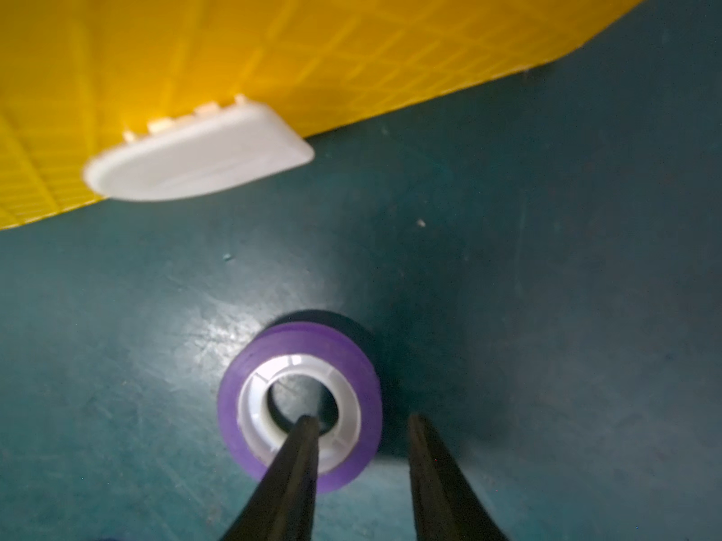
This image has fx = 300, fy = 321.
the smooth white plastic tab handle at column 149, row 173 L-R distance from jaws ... 1.9 inches to the left
